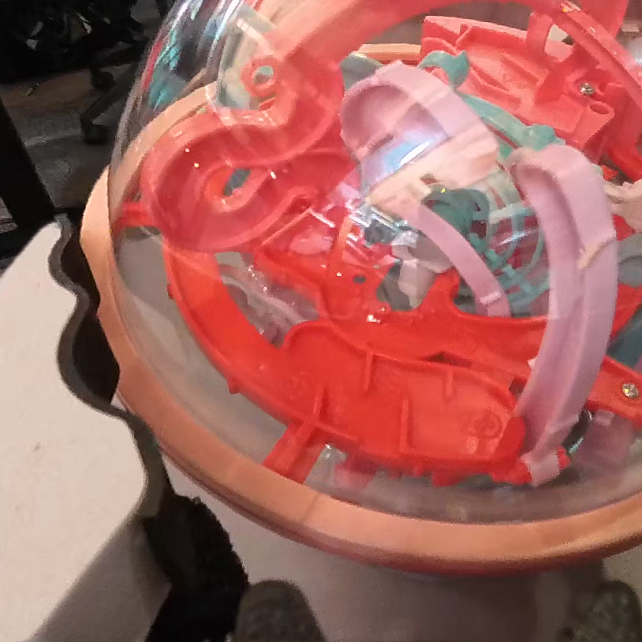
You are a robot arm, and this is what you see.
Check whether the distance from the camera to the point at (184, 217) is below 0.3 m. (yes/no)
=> Yes.
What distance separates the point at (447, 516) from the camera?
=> 10.7 cm.
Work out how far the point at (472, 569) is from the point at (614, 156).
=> 7.4 cm.
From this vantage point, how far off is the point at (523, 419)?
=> 10.2 cm.
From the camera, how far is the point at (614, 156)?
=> 10.1 cm.
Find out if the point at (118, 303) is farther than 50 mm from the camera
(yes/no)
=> Yes.
